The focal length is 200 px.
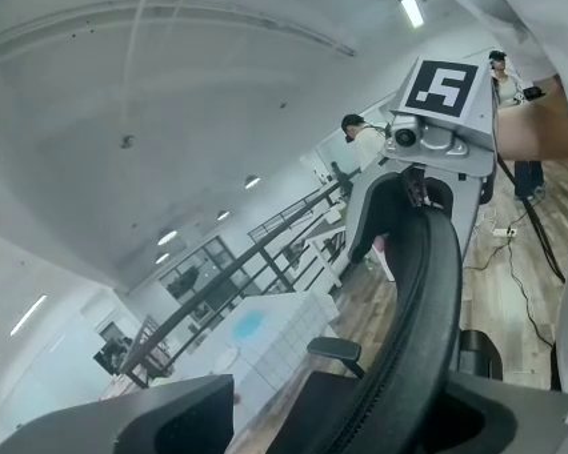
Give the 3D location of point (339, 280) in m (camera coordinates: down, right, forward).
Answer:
(0.633, 0.662, 2.297)

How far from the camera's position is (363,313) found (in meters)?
1.621

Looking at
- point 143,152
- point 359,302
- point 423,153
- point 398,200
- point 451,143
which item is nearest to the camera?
point 451,143

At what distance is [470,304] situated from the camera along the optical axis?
0.965 meters

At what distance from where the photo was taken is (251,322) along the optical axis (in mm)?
1055

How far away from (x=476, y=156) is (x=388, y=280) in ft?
6.603

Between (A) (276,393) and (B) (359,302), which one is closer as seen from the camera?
(A) (276,393)

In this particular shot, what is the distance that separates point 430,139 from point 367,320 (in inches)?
67.39

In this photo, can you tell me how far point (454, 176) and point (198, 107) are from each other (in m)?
4.025

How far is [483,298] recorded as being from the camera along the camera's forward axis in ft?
3.008

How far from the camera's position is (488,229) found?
142.2 centimetres

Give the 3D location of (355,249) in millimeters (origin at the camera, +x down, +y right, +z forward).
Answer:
(20, 66, 180)

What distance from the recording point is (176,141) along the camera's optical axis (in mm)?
3630

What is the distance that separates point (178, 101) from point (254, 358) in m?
3.655

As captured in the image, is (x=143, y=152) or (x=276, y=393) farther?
(x=143, y=152)

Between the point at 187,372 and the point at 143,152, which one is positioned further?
the point at 143,152

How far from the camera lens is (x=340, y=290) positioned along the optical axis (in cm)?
220.8

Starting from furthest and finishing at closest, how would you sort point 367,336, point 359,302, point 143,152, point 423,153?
point 143,152, point 359,302, point 367,336, point 423,153

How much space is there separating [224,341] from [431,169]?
1241mm

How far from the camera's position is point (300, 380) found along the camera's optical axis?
1.391 meters

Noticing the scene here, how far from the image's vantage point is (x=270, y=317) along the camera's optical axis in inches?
38.53

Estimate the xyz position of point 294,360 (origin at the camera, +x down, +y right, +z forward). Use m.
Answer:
(0.593, 0.031, 0.778)

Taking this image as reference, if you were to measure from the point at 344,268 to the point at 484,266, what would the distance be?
165.4cm
